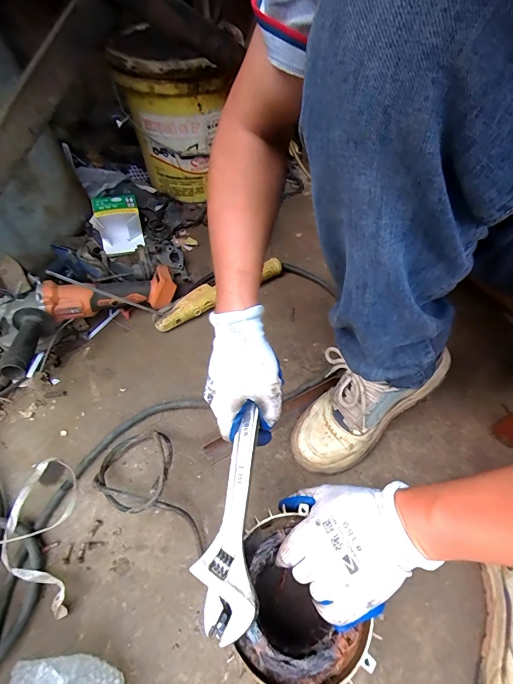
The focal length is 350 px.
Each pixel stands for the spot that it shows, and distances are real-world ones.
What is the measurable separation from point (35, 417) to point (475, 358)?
2.454 ft

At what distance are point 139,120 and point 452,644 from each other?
3.001 ft

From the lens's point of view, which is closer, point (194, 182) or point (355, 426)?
point (355, 426)

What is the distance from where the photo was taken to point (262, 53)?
30.8cm

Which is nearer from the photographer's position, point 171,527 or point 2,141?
point 2,141

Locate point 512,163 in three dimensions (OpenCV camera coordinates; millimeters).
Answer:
(117, -81, 160)

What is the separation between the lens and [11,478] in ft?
1.613

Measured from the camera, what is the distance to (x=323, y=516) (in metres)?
0.319

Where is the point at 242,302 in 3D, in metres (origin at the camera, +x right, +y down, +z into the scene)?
(-0.015, -0.040, 0.357)

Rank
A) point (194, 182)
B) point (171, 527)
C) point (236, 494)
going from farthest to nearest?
point (194, 182) > point (171, 527) > point (236, 494)

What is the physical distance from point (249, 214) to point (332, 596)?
362mm

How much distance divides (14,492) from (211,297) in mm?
432

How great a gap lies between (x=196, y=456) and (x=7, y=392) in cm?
31.9

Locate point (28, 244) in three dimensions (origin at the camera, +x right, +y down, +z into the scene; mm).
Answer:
(-408, -175, 626)

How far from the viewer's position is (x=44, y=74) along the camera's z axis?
1.254 ft

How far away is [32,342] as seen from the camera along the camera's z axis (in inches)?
20.65

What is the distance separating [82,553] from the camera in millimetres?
446

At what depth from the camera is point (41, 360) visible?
23.10 inches

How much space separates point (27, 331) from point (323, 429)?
46.9 cm

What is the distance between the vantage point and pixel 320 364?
63.3 centimetres

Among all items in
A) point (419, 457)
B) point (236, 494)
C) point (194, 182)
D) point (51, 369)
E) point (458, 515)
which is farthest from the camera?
point (194, 182)

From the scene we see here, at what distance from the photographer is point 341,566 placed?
29.5 centimetres

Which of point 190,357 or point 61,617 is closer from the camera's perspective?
point 61,617
